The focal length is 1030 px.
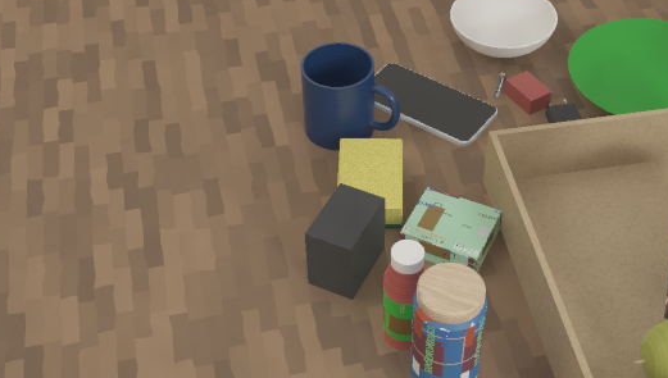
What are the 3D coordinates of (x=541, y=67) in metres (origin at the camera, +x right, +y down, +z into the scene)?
(0.257, -0.151, 1.272)

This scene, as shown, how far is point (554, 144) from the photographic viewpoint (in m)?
1.102

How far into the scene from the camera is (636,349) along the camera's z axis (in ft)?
3.182

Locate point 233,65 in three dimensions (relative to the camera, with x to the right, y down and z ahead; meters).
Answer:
(-0.125, -0.154, 1.290)

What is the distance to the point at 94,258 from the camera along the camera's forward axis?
3.520ft

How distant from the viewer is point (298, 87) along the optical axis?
1.257m

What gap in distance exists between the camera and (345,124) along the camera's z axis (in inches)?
45.26

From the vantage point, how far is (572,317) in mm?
998

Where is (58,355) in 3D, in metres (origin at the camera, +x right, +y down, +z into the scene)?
(-0.266, 0.161, 0.987)

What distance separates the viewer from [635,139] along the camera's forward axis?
1.116m

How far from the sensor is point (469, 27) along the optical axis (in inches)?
51.92

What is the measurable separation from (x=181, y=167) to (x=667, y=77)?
1.949ft

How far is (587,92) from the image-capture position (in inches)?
47.56
